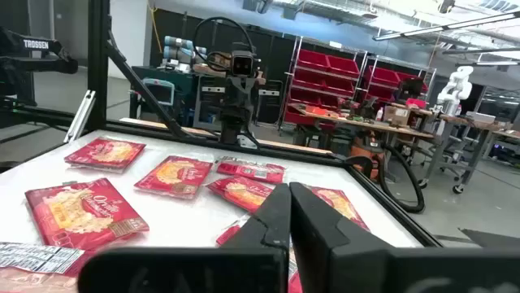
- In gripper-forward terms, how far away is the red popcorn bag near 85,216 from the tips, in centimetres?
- Around 18.6 centimeters.
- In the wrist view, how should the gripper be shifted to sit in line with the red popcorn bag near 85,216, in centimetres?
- 23.8 centimeters to the left, 14.4 centimeters down.
